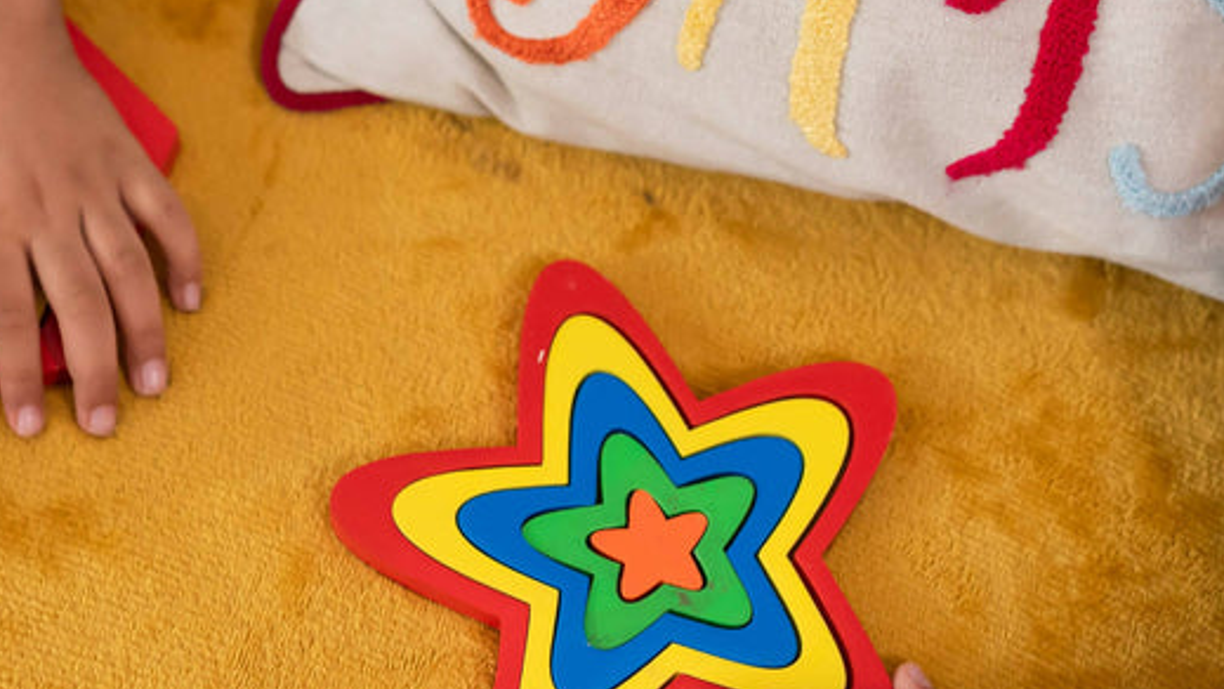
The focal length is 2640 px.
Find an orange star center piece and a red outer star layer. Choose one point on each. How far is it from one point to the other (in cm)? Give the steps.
Orange star center piece: at (654, 548), depth ≈ 80.3 cm
Red outer star layer: at (529, 449), depth ≈ 81.8 cm
Offset in the image plane ≈ 4.8 cm
Depth offset = 81.8 - 80.3 = 1.5 cm
Total distance = √(offset in the image plane² + depth offset²) = √(4.8² + 1.5²) = 5.0 cm
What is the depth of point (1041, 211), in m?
0.81
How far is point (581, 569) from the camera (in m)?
0.80
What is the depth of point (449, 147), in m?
0.88
